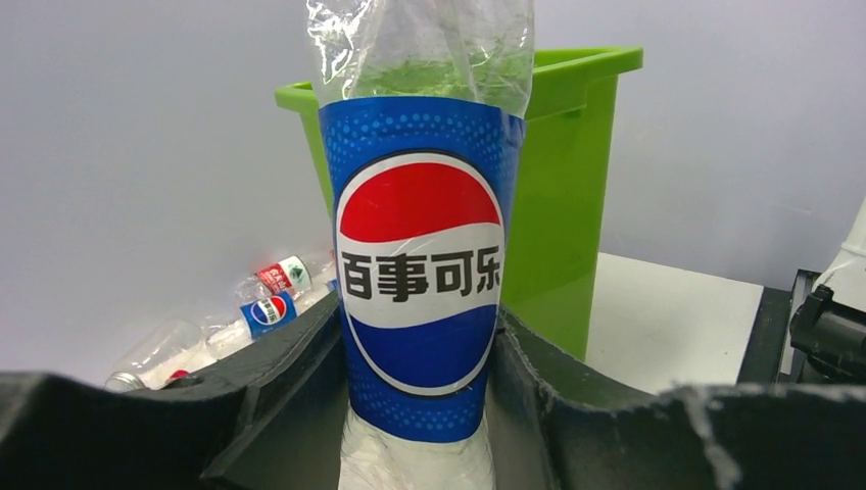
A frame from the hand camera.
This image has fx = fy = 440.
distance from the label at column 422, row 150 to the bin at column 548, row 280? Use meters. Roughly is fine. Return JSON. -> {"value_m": 0.40}
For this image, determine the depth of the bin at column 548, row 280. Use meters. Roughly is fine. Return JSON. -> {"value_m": 0.47}
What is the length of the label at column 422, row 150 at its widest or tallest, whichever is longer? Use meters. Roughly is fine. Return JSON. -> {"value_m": 0.08}
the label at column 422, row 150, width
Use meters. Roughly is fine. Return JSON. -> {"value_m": 0.04}
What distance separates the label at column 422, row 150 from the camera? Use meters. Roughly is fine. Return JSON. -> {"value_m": 0.09}
